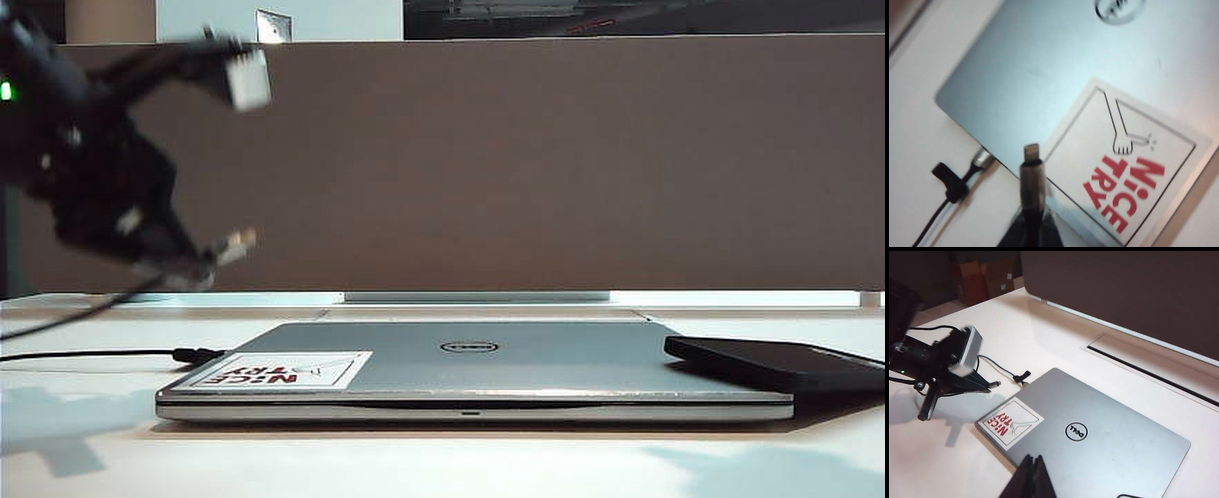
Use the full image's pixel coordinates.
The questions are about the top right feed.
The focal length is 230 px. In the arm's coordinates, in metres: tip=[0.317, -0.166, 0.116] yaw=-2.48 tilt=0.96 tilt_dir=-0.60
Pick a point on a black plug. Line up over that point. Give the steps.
Black plug: at (950, 180)
Where the gripper would land: (1085, 219)
Error right in the picture ≈ -0.131 m
Error up in the picture ≈ 0.031 m
Picture right, in the arm's axes = (cos(yaw), sin(yaw)) = (cos(-2.48), sin(-2.48)) = (-0.789, -0.614)
Picture up, in the arm's axes = (-sin(yaw), cos(yaw)) = (0.614, -0.789)
Move = error right * picture right + error up * picture up = -0.131 * (-0.789, -0.614) + 0.031 * (0.614, -0.789) = (0.122, 0.056) m
Goal = tip + move = (0.317, -0.166) + (0.122, 0.056) = (0.439, -0.110) m
Distance to move = sqrt(0.122^2 + 0.056^2) = 0.134 m
Lined up before moving (within 0.02 m)? 0.134 >= 0.02, so no
